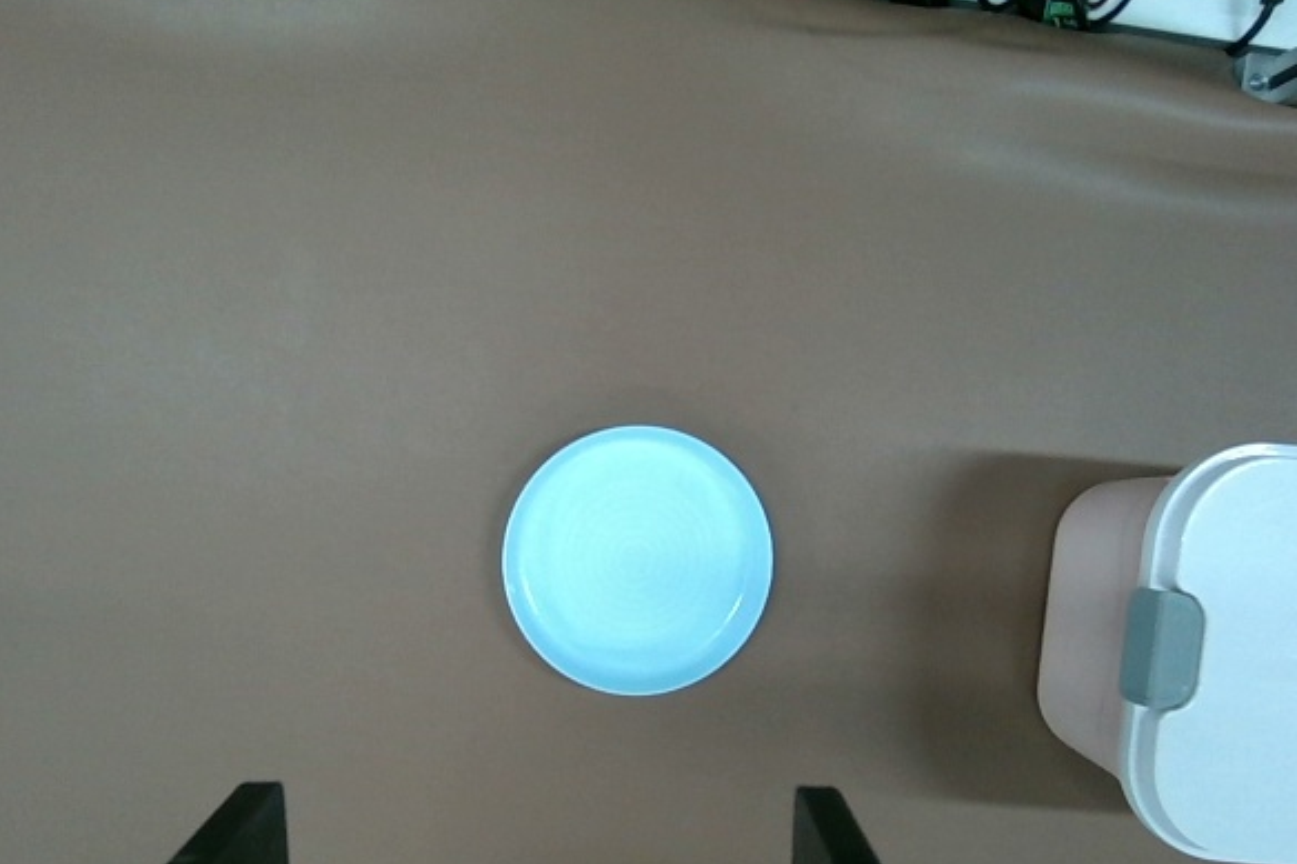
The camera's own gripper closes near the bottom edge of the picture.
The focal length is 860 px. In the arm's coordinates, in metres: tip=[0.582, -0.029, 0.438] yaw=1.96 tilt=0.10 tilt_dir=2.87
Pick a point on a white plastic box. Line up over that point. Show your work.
White plastic box: at (1171, 611)
Going straight down, the gripper lands at: (542, 592)
Gap right in the picture ≈ 0.343 m
Gap up in the picture ≈ -0.002 m
Picture right, in the arm's axes = (cos(yaw), sin(yaw)) = (cos(1.96), sin(1.96)) = (-0.379, 0.925)
Picture up, in the arm's axes = (-sin(yaw), cos(yaw)) = (-0.925, -0.379)
Move = gap right × picture right + gap up × picture up = 0.343 × (-0.379, 0.925) + (-0.002) × (-0.925, -0.379) = (-0.128, 0.318) m
Target = tip + move = (0.582, -0.029) + (-0.128, 0.318) = (0.454, 0.289) m
Length of the move = √((-0.128)² + 0.318²) = 0.343 m
Lined up before the move (within 0.02 m)? 0.343 ≥ 0.02, so no
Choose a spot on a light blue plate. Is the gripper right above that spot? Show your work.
Light blue plate: at (638, 545)
Going straight down, the gripper lands at: (542, 592)
Gap right in the picture ≈ 0.067 m
Gap up in the picture ≈ 0.032 m
Picture right, in the arm's axes = (cos(yaw), sin(yaw)) = (cos(1.96), sin(1.96)) = (-0.379, 0.925)
Picture up, in the arm's axes = (-sin(yaw), cos(yaw)) = (-0.925, -0.379)
Move = gap right × picture right + gap up × picture up = 0.067 × (-0.379, 0.925) + 0.032 × (-0.925, -0.379) = (-0.055, 0.050) m
Target = tip + move = (0.582, -0.029) + (-0.055, 0.050) = (0.527, 0.021) m
Length of the move = √((-0.055)² + 0.050²) = 0.074 m
Lined up (within 0.02 m)? 0.074 ≥ 0.02, so no
